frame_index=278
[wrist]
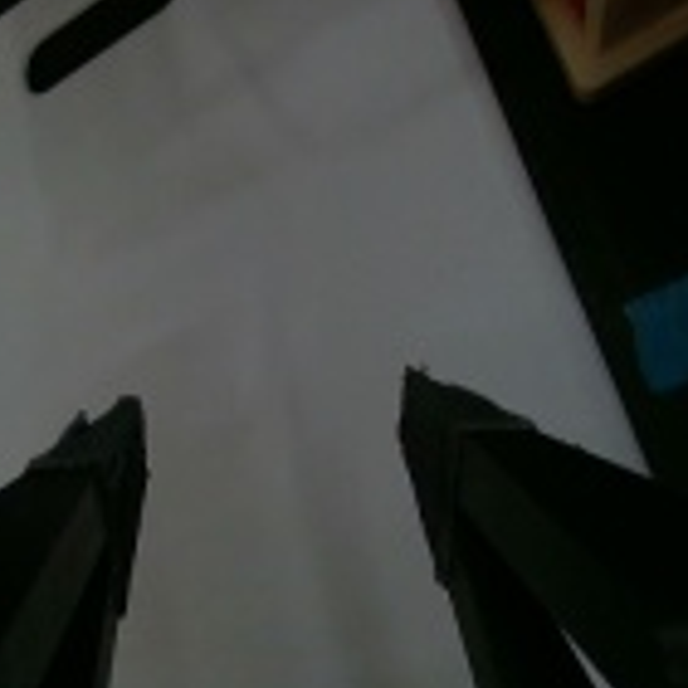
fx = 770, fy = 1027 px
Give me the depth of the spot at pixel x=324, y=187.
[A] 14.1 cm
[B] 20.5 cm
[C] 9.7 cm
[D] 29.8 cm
[D] 29.8 cm

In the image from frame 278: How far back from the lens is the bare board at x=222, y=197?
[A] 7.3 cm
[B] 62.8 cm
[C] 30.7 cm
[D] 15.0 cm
[C] 30.7 cm

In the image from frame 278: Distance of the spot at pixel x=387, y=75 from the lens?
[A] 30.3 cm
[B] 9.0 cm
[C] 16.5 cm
[A] 30.3 cm

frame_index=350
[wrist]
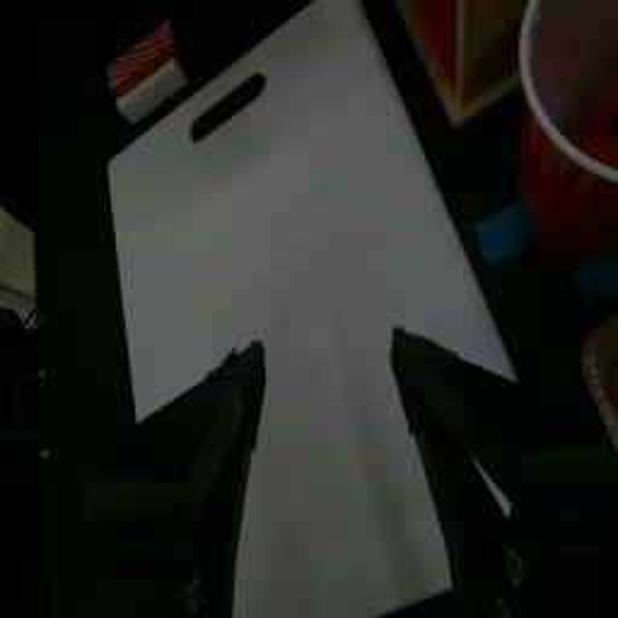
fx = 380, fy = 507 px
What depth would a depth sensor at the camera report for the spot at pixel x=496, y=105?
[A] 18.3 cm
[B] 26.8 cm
[B] 26.8 cm

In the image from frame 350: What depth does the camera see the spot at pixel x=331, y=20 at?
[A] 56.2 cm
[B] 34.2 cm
[B] 34.2 cm

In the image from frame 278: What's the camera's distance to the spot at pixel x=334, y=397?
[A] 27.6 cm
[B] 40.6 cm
[A] 27.6 cm

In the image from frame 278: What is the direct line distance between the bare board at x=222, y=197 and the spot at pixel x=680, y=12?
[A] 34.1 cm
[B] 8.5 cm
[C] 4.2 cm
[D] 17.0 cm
[D] 17.0 cm

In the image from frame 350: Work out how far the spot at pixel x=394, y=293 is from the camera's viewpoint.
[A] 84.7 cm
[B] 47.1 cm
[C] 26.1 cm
[C] 26.1 cm

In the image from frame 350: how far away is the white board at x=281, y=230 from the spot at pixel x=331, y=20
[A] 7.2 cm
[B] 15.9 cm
[B] 15.9 cm

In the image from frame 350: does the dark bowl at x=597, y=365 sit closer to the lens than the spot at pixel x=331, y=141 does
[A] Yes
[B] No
[A] Yes

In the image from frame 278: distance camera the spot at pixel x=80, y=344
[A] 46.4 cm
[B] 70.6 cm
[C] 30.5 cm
[C] 30.5 cm

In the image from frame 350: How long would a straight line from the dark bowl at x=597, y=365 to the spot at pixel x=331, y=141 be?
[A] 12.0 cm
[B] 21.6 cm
[B] 21.6 cm

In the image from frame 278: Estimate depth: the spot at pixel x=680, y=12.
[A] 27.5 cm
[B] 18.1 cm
[A] 27.5 cm

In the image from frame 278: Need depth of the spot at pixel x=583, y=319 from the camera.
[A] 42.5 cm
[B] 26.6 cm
[B] 26.6 cm

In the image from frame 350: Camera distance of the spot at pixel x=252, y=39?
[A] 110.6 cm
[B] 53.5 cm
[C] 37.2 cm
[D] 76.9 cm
[C] 37.2 cm

